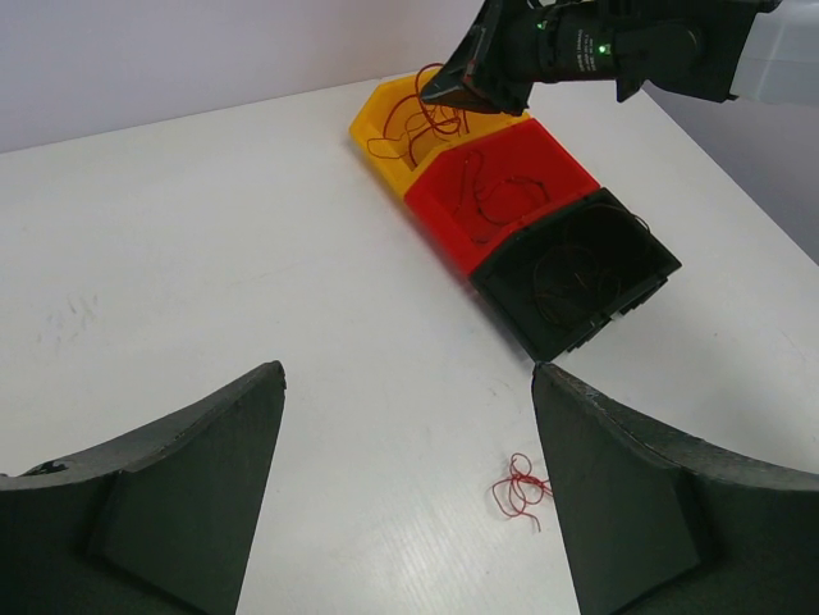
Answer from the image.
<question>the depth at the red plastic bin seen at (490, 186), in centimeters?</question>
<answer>61.2 centimeters</answer>
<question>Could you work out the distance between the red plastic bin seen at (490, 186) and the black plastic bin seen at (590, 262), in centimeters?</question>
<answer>15.0 centimeters</answer>
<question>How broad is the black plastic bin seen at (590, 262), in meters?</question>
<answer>0.119 meters</answer>
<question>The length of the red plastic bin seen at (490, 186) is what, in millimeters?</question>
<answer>184 millimeters</answer>
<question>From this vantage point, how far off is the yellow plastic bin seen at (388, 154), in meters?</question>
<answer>0.574 meters</answer>
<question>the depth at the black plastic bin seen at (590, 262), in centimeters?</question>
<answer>58.7 centimeters</answer>
